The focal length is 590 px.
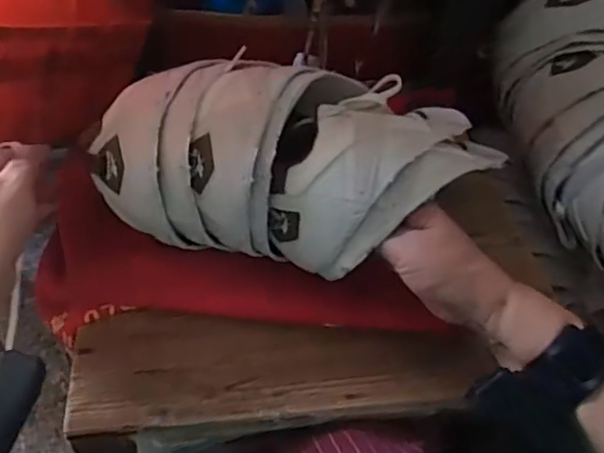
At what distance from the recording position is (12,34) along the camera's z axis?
1.376 ft

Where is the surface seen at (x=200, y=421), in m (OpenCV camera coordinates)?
(-0.079, 0.149, 0.455)

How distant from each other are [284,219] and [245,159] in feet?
0.192

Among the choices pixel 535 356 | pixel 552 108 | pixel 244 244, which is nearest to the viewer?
pixel 535 356

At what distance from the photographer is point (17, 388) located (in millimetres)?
318

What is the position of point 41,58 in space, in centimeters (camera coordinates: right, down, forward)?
(-21.1, -13.6, 45.2)

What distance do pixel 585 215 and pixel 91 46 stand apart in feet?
1.576

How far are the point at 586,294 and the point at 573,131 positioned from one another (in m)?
0.172

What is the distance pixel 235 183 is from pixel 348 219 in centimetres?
8.4

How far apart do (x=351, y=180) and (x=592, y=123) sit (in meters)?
0.291

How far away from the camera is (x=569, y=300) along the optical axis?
25.48 inches

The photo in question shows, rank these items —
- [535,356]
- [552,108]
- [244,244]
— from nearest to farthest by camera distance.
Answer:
[535,356] < [244,244] < [552,108]

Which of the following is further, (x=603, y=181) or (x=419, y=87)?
(x=419, y=87)

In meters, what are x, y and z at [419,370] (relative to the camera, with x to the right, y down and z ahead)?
(0.086, 0.108, 0.464)

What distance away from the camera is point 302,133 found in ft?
1.482

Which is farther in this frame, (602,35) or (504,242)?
(602,35)

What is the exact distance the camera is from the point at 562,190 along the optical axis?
24.20 inches

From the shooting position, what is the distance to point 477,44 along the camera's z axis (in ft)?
2.189

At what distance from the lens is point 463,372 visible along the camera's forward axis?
0.444m

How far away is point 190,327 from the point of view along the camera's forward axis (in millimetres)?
485

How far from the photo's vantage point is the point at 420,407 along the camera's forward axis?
46.1cm

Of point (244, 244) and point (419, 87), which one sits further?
point (419, 87)
